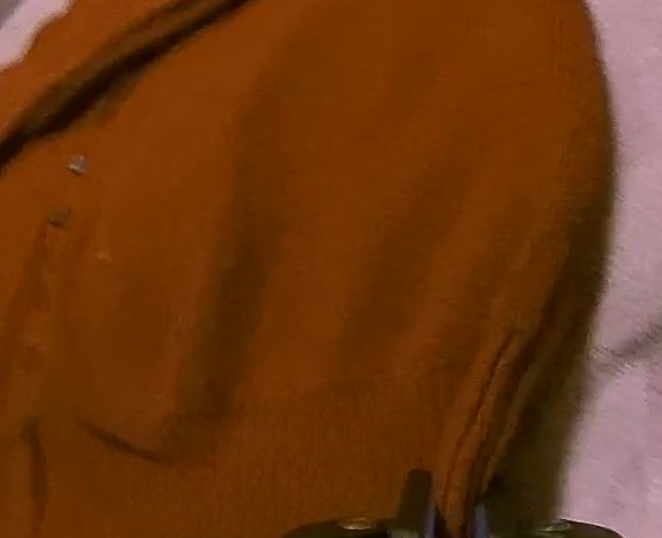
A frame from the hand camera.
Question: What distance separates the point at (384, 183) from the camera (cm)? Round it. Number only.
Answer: 20

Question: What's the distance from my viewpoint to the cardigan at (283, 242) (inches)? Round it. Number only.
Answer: 9

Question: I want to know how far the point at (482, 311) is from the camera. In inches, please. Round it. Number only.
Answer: 7

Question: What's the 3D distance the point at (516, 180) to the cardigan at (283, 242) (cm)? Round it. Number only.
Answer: 8

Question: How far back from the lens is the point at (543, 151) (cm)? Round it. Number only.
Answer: 17

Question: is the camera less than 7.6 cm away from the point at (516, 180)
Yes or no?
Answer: no

